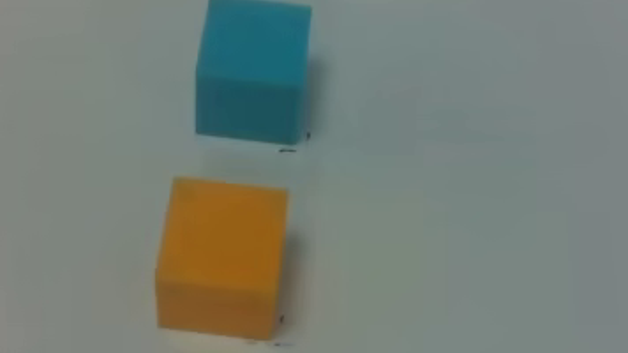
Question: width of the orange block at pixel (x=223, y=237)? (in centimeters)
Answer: 4 cm

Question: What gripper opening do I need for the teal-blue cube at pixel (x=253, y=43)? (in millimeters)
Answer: 40 mm

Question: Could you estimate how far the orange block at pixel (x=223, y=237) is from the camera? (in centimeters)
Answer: 35 cm

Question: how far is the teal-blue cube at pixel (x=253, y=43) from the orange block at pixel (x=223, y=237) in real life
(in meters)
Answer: 0.08 m

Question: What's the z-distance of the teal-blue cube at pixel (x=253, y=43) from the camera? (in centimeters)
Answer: 40 cm

